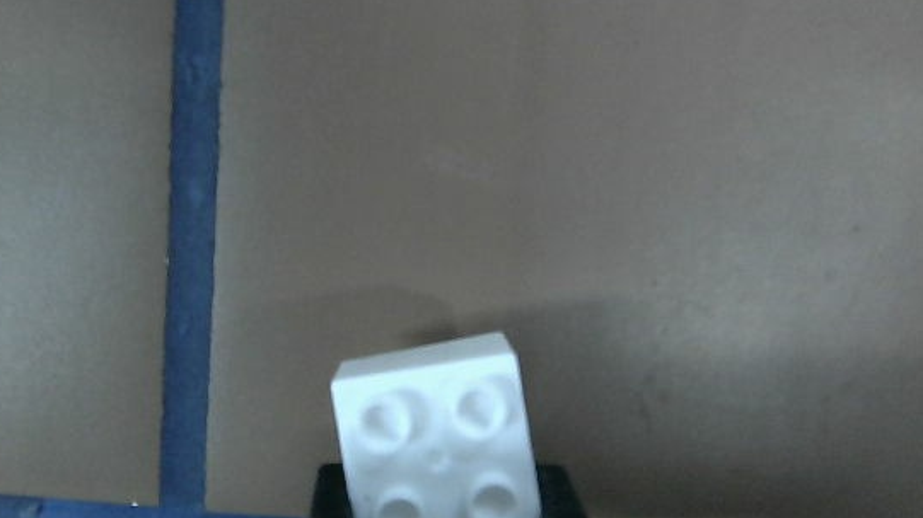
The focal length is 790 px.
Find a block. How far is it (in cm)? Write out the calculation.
Location: (430, 418)
Edge pixels: (343, 464), (528, 432)
Size in pixels = sqrt((528 - 343)^2 + (464 - 432)^2) = 188 px
Physical size ≈ 3.5 cm
Distance from the camera = focal length * physical size / size in pixels = 790 * 3.5 / 188 = 14.7 cm
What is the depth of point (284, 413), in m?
0.175
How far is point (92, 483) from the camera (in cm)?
17.8
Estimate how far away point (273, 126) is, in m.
0.171
